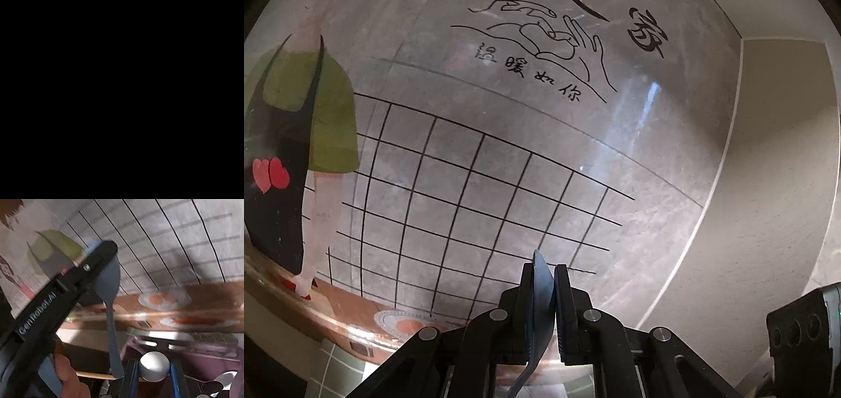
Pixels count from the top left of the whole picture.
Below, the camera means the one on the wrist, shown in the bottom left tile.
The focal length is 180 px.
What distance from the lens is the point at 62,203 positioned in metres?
0.259

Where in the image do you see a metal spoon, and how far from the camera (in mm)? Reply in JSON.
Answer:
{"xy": [221, 381], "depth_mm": 174}

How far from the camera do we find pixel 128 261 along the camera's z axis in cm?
29.9

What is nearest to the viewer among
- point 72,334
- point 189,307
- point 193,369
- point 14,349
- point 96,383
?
point 14,349

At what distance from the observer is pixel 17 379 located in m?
0.096

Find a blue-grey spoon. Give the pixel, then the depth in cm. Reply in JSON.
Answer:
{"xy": [109, 295], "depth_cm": 17.4}

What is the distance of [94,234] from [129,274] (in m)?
0.097

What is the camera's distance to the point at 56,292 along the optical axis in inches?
4.33

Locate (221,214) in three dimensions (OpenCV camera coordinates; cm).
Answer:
(10.6, -9.9, 16.2)

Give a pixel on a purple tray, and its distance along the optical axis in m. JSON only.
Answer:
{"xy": [213, 357], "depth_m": 0.179}

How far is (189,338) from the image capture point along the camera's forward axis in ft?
1.104

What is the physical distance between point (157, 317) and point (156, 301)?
4.4cm

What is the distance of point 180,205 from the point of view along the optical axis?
182 mm

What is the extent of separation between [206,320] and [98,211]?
0.260 meters

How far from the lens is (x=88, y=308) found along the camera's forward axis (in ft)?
1.717

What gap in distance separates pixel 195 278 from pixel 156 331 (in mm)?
189

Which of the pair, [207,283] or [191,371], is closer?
[191,371]

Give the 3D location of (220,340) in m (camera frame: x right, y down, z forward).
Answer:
(0.181, 0.075, 0.288)

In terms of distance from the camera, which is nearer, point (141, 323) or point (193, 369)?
point (193, 369)

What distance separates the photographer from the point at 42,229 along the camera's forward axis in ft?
1.102
